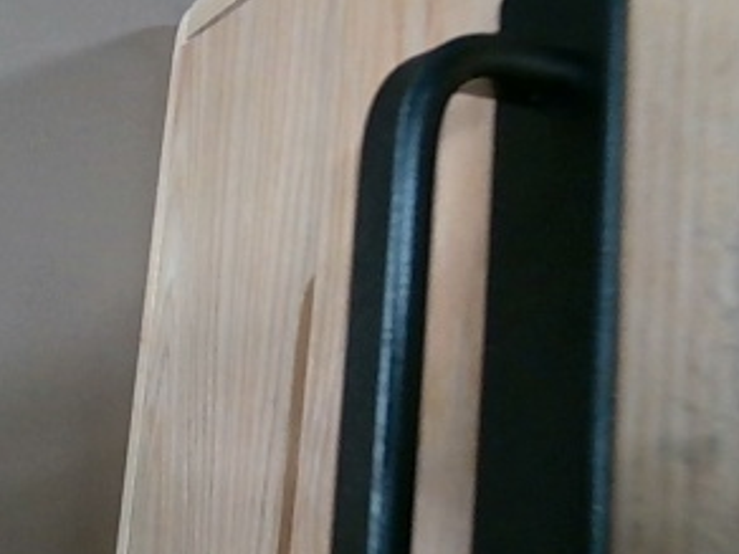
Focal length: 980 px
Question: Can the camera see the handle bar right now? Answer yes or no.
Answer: yes

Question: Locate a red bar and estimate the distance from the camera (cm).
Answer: I don't see a red bar.

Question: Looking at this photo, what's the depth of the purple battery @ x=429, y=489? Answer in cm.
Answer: I don't see the purple battery anywhere in the frame.

